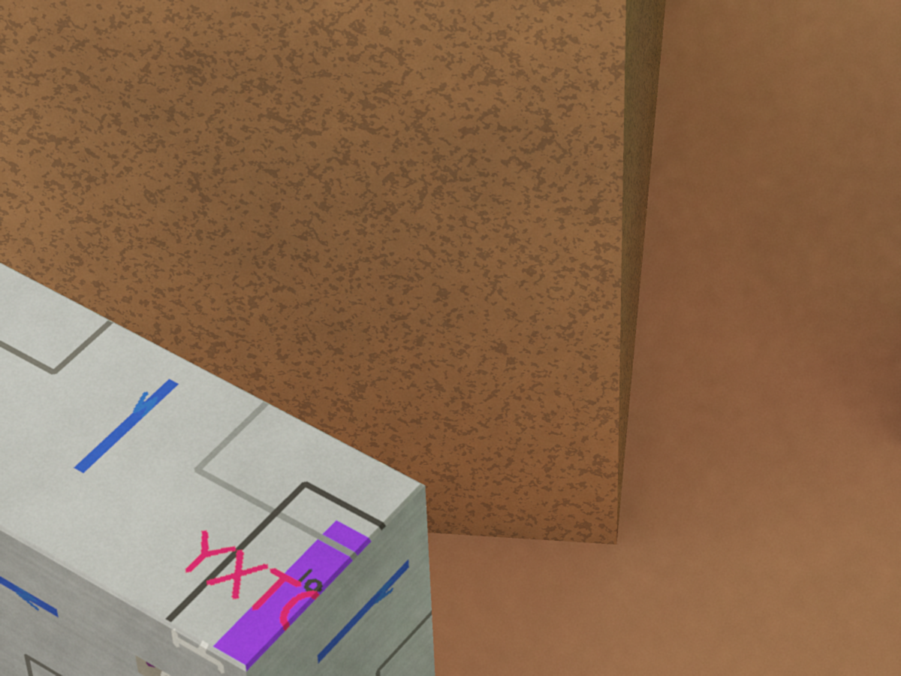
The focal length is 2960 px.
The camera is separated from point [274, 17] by 0.77m.
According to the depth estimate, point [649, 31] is 0.94m from the camera.
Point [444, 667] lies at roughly 0.87m from the camera.
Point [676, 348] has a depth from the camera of 0.96m.
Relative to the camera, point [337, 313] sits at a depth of 0.84m.
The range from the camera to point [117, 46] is 0.78m.
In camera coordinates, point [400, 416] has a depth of 0.87m.
